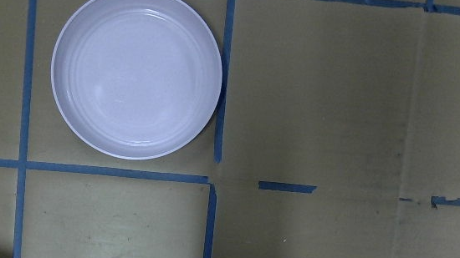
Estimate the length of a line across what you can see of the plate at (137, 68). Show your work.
Actual size ≈ 19.9 cm
Edge pixels: (51, 73), (221, 73)
Size in pixels = 221 − 51 = 170 px
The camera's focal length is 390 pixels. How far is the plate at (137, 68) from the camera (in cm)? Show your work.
Depth = focal length × actual size / size in pixels = 390 × 19.9 / 170 = 45.7 cm
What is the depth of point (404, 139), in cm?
49.0
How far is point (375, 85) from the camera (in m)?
0.48
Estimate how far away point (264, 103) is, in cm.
48.2
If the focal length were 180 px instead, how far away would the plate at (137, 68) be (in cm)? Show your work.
Depth = focal length × actual size / size in pixels = 180 × 19.9 / 170 = 21.1 cm
